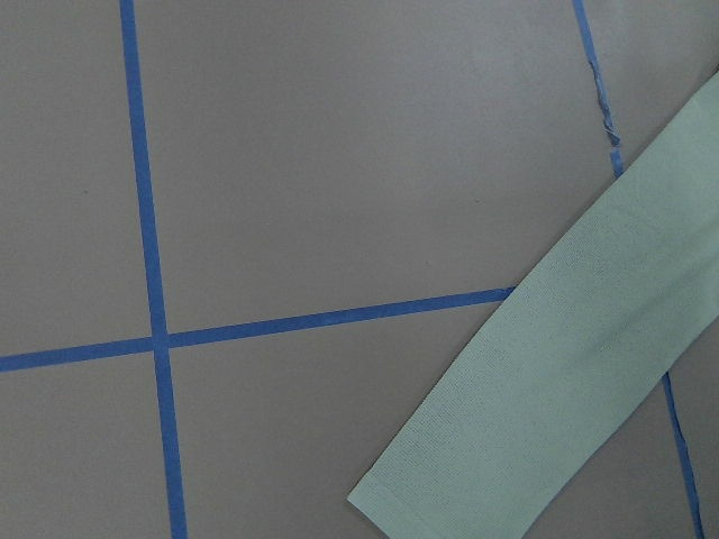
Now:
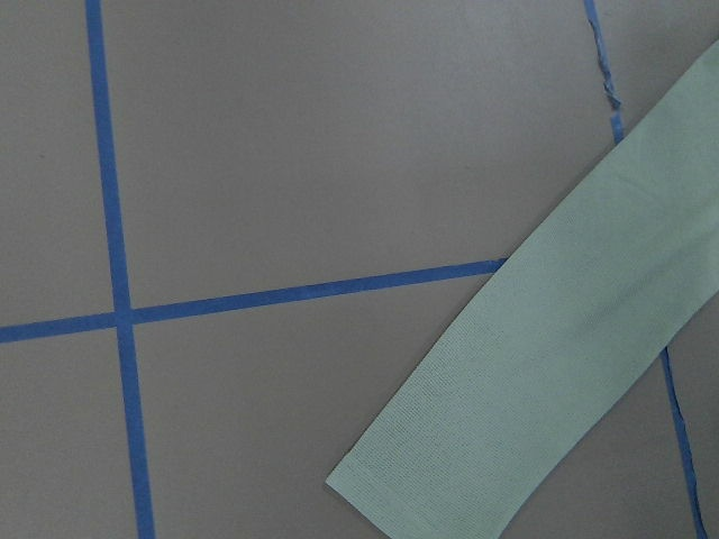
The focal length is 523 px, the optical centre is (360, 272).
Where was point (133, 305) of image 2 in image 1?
[168, 331]
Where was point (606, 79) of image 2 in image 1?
[605, 116]
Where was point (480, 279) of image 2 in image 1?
[489, 306]
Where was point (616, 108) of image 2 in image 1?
[615, 144]
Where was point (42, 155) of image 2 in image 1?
[86, 192]
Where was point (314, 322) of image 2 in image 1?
[335, 347]
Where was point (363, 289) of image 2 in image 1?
[381, 316]
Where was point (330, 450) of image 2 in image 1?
[351, 469]
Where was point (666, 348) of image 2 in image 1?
[667, 373]
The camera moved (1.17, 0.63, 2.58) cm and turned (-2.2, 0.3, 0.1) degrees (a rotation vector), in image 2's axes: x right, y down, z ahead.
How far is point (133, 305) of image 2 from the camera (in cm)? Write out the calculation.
Match in image 1: (168, 331)
Lens distortion: small
Without the rotation = (168, 331) rotated by (2.2, -0.3, -0.1) degrees = (166, 311)
Shift in x = 166 - 133 = 33 px
Pixels from centre = 166 - 360 = -194 px
Depth = (focal length * move right - pixels from centre * move ahead) / shift = (523 * 1.17 - (-194) * 2.58) / 33 = (611.91 - (-500.52)) / 33 = 1112.43 / 33 = 33.7 cm
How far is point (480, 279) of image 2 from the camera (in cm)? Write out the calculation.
Match in image 1: (489, 306)
Lens distortion: small
Without the rotation = (489, 306) rotated by (2.2, -0.3, -0.1) degrees = (486, 286)
Shift in y = 286 - 279 = 7 px, too small to triangulate
Depth: about 39.7 cm
